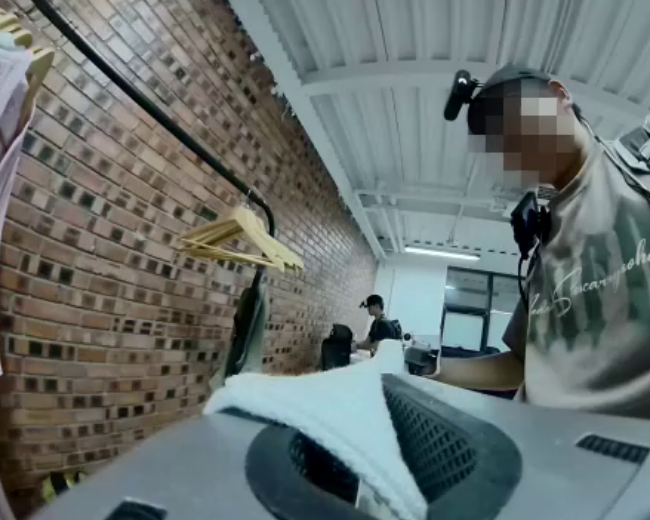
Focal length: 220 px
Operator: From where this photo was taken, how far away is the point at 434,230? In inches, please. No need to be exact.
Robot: about 129 inches
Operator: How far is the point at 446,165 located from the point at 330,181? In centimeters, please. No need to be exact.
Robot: about 122 centimeters
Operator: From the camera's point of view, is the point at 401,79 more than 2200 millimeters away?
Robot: nope
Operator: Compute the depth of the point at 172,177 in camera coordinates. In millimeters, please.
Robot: about 840 millimeters
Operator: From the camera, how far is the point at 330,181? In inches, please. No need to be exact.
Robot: about 83 inches
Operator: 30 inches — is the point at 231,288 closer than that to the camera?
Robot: nope
